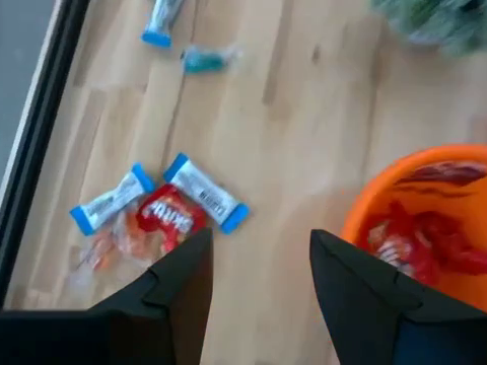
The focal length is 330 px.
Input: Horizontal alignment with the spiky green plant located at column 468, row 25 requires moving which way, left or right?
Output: Confirmed: right.
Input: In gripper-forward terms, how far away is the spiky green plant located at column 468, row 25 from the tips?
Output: 19.4 centimetres forward.
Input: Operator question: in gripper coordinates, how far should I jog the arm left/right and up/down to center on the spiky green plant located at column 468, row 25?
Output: Move 17.8 centimetres right and 8.7 centimetres up.
